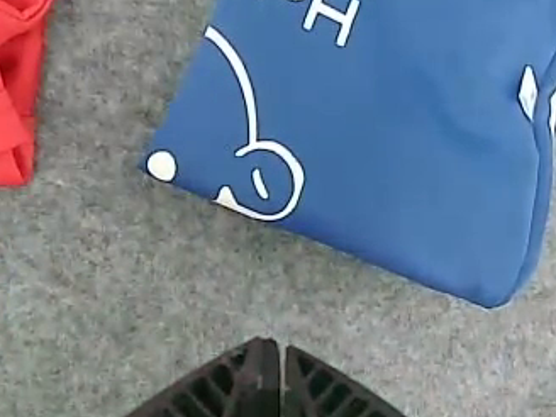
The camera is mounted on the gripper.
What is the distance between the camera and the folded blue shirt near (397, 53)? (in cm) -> 27.8cm
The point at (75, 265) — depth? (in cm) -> 27.2cm
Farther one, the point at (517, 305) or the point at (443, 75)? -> the point at (517, 305)
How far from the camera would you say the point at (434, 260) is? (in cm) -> 27.3cm
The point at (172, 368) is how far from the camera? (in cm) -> 27.9cm
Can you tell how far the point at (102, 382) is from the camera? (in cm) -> 27.1cm
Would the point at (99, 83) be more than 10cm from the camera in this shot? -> yes
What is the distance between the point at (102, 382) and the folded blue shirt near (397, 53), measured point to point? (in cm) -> 15.7cm
